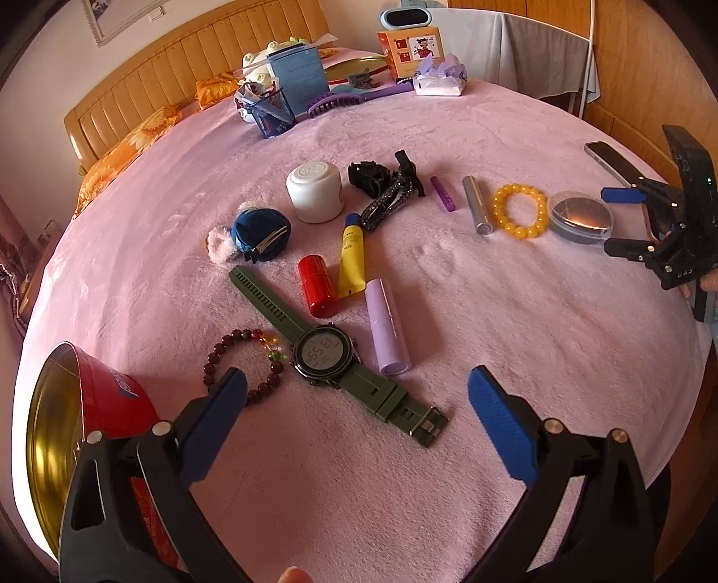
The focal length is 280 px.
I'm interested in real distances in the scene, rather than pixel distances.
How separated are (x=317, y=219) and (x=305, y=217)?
13 mm

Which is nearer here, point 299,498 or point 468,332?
point 299,498

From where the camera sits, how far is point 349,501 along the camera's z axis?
0.427ft

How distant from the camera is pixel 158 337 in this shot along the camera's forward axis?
23.3 centimetres

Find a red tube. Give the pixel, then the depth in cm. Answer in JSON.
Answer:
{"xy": [317, 287], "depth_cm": 21.6}

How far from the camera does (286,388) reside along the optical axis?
18.6cm

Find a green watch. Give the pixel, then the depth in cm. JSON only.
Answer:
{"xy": [329, 354], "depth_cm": 19.3}

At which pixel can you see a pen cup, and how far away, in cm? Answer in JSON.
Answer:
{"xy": [272, 115], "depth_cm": 47.4}

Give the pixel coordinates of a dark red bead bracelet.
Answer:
(244, 359)

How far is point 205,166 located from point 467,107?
529 mm

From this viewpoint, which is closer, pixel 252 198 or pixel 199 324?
pixel 199 324

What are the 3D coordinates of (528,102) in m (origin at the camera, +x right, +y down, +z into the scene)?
(0.351, -0.390, 0.376)

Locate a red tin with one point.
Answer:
(67, 431)

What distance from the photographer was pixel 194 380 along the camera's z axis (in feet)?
0.65

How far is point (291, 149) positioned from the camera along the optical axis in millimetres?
411

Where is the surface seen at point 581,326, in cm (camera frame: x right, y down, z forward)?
(17.3, 2.5, 15.8)

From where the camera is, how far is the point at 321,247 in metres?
0.27

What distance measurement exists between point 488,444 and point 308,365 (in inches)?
5.21

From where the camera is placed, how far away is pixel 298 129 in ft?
1.56

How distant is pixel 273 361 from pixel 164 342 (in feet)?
0.45

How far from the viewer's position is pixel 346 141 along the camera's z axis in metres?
0.39

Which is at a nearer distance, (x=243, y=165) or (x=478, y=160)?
(x=478, y=160)

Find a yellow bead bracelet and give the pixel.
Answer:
(519, 212)
